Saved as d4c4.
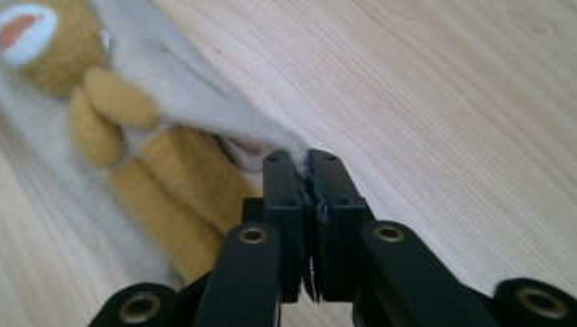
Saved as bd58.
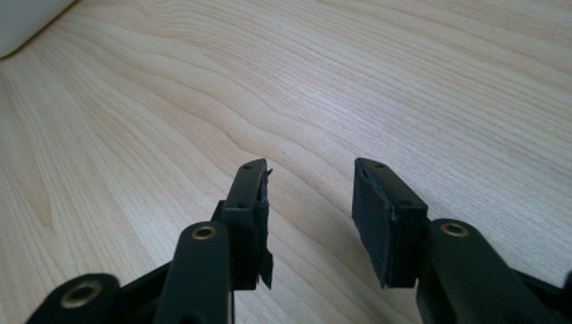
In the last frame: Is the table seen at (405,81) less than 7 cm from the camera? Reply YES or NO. NO
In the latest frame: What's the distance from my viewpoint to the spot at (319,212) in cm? 13.2 cm, roughly.
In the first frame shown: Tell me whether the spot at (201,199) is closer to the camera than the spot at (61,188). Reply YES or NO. YES
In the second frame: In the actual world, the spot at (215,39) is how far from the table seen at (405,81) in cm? 12.8 cm
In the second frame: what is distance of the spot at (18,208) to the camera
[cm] 18.1 cm, roughly.
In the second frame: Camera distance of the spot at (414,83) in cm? Somewhere near 14.6 cm.
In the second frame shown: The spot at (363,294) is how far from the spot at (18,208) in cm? They're about 20.9 cm apart.
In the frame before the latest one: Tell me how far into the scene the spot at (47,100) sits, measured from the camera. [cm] It's 13.3 cm away.
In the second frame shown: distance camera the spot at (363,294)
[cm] 11.3 cm, roughly.
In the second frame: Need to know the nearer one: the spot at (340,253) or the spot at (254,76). The spot at (340,253) sits closer.
